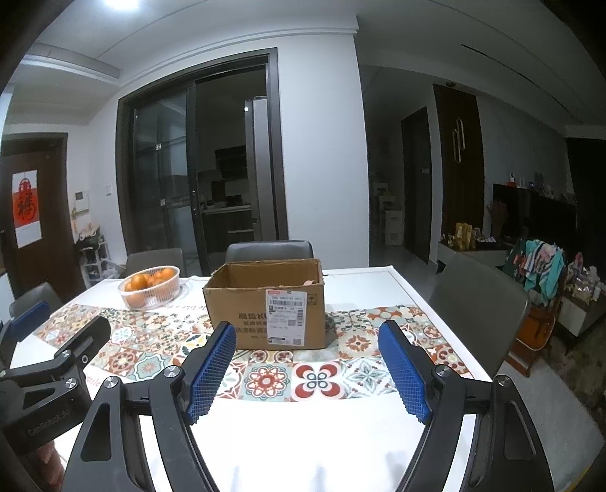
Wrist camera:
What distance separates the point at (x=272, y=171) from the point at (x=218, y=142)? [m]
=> 2.50 m.
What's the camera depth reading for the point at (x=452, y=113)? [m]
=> 1.92 m.
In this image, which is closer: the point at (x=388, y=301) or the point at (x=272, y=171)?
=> The point at (x=388, y=301).
